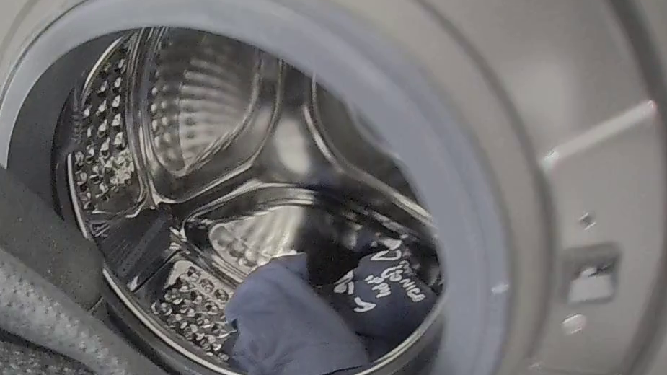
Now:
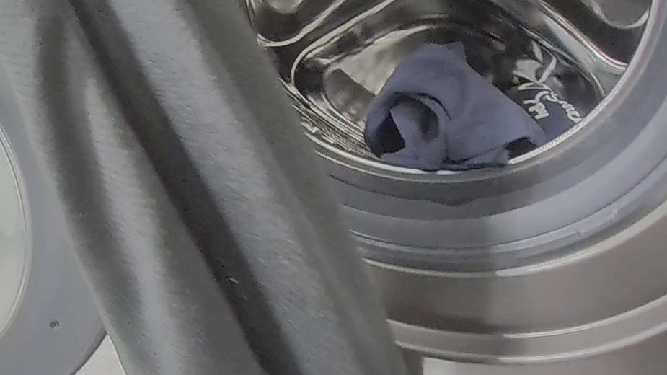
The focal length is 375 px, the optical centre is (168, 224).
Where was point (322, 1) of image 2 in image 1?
[209, 171]
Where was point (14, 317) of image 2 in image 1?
out of view
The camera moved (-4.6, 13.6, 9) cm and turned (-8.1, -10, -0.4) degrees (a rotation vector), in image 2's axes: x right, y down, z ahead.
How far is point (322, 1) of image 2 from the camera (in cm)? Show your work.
In image 1: (209, 171)
Lens distortion: too large to triangulate
Estimated depth ≈ 40.4 cm
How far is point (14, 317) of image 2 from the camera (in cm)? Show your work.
In image 1: out of view, so can't triangulate
Estimated depth ≈ 30.1 cm
